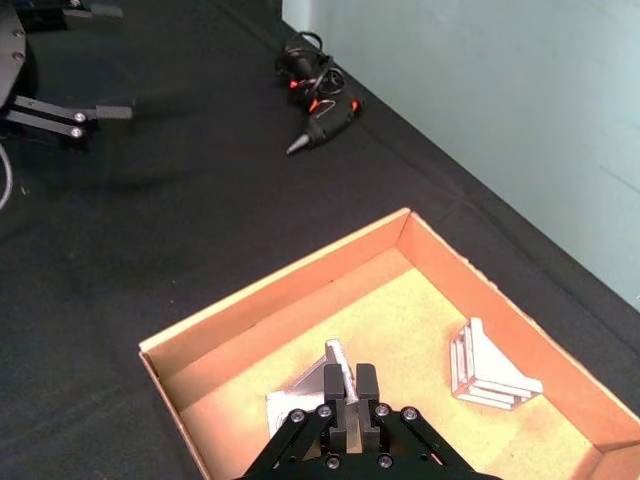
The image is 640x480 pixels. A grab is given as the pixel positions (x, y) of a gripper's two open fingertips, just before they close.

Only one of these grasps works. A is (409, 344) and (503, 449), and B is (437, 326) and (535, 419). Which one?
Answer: B

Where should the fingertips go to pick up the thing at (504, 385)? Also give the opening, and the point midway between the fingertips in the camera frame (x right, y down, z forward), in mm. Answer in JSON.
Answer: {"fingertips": [[442, 322], [530, 424]], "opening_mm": 77, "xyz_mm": [106, 83, 252]}

